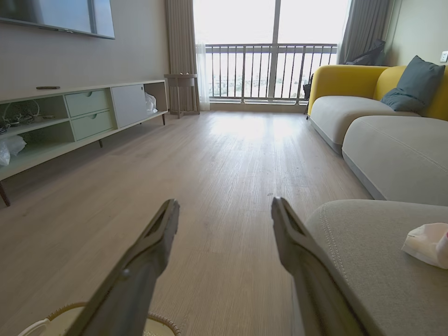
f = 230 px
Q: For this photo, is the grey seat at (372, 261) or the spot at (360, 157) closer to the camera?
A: grey seat at (372, 261)
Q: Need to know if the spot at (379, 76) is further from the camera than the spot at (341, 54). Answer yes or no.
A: No.
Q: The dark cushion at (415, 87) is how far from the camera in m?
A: 1.5
